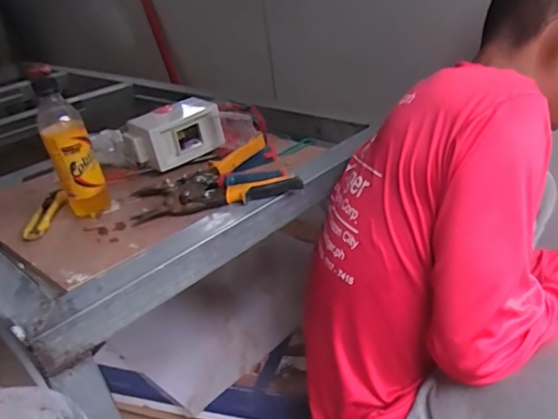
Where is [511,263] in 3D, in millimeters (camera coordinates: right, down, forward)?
(249, 58, 486)

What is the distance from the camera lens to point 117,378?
103.0cm

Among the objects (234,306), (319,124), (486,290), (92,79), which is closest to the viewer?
(486,290)

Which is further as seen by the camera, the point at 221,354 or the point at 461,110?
the point at 221,354

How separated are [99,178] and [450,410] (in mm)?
573

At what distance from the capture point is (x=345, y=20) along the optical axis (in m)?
1.647

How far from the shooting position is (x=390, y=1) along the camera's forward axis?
1674mm

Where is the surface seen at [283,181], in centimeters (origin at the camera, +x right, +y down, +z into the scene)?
(0.8, -3.7, 66.9)

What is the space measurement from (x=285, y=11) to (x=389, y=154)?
1.056 metres

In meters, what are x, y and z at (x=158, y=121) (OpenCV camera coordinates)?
(-0.201, -0.142, 0.817)

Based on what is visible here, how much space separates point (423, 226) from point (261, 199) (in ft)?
0.768

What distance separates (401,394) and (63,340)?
42.5cm

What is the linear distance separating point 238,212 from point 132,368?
24.44 inches

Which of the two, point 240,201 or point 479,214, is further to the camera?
point 240,201

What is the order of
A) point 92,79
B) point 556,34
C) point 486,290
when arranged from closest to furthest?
point 486,290
point 556,34
point 92,79

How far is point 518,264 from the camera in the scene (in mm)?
488

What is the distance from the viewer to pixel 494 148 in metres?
0.494

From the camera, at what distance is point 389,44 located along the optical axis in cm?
182.0

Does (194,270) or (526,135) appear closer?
(526,135)

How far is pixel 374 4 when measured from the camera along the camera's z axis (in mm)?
1660

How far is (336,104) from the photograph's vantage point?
1878mm

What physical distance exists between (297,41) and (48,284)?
4.142ft

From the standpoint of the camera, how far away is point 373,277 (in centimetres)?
57.0
